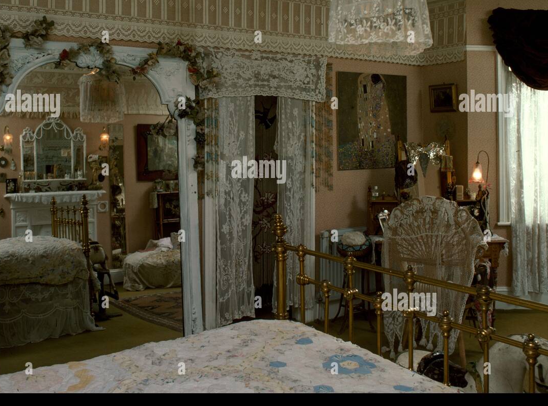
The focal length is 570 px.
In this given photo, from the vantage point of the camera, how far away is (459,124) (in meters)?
6.24

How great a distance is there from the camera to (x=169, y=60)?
4.95 m

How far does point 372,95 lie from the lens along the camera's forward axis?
624cm

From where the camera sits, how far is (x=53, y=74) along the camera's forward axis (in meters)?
4.45

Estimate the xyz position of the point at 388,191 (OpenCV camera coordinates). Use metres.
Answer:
(1.28, -0.13, 6.44)

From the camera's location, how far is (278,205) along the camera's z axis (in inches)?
225

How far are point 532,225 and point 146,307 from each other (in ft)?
13.7

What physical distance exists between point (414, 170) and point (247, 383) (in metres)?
4.10

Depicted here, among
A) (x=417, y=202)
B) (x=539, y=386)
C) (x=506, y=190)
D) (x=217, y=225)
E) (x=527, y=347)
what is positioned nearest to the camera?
(x=527, y=347)

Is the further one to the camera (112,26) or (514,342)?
(112,26)

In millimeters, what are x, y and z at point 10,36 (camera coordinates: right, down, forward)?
(-2004, -1260, 4292)

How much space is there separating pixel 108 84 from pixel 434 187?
370 cm

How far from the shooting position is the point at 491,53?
6.21 meters

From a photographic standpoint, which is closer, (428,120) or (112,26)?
(112,26)

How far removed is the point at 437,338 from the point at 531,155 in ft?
8.11

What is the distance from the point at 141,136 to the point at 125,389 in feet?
9.19

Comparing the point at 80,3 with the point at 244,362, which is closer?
the point at 244,362

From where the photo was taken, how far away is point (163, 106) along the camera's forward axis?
4933 mm

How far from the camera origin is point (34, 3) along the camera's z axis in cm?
442

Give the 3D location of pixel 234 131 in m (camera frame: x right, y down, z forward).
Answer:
(-0.37, -0.66, 5.29)

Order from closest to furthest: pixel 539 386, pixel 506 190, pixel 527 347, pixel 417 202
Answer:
pixel 527 347
pixel 539 386
pixel 417 202
pixel 506 190

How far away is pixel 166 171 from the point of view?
489 centimetres

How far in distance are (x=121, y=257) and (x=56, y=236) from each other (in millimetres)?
538
